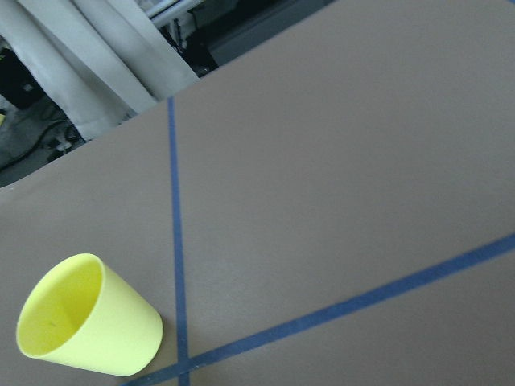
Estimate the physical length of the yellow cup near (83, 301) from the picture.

About 10.3 cm

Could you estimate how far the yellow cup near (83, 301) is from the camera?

About 30.2 cm

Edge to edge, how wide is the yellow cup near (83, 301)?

About 7.3 cm

